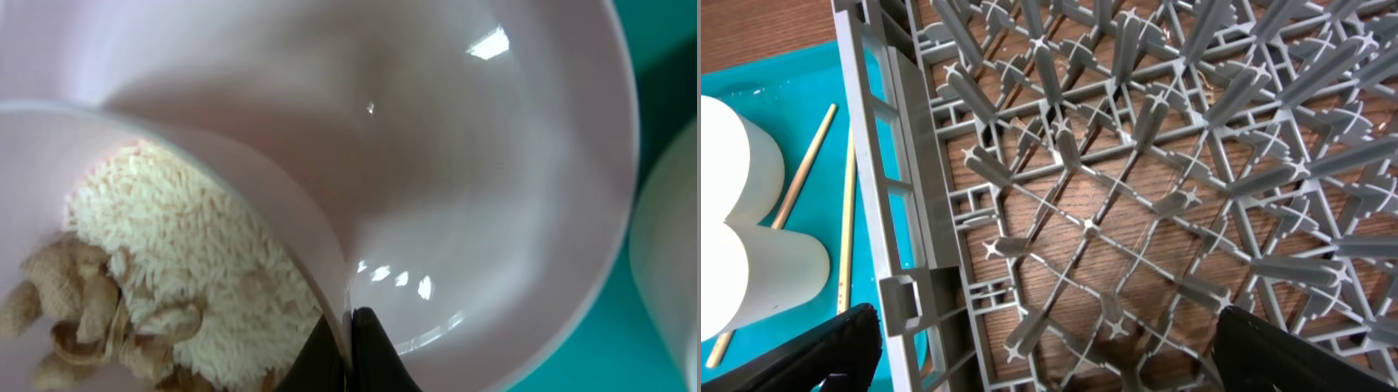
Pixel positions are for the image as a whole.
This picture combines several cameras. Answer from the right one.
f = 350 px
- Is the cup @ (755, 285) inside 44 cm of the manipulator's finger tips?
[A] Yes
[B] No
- [A]
